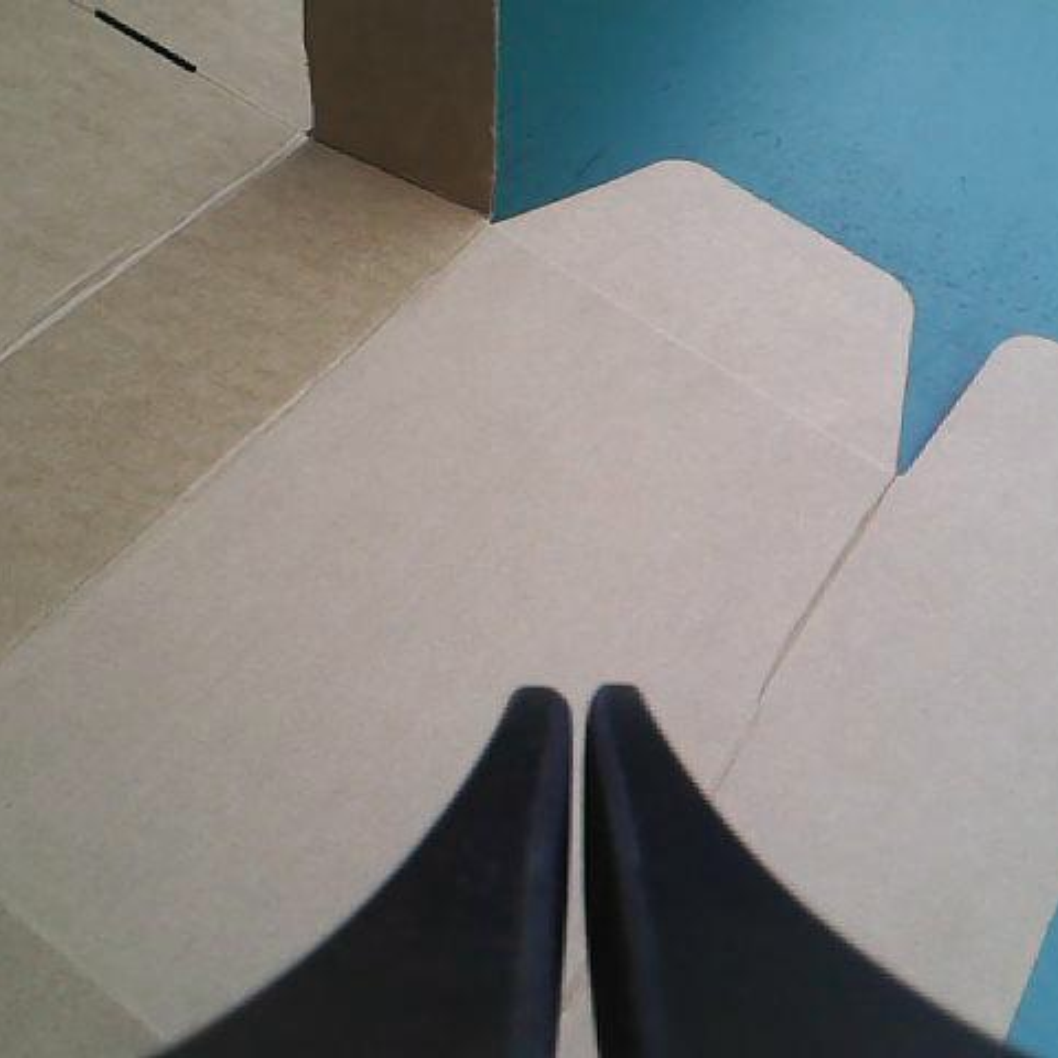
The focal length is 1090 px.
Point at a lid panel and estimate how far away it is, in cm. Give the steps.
Position in the image: (521, 508)
Opposite edges: (82, 964), (738, 381)
Size in pixels = sqrt((738 - 82)**2 + (964 - 381)**2) = 878 px
True size ~ 27.9 cm
Depth = focal length * true size / size in pixels = 1090 * 27.9 / 878 = 34.6 cm
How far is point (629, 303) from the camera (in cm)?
42.7
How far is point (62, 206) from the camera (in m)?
0.413
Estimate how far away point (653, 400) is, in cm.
40.1
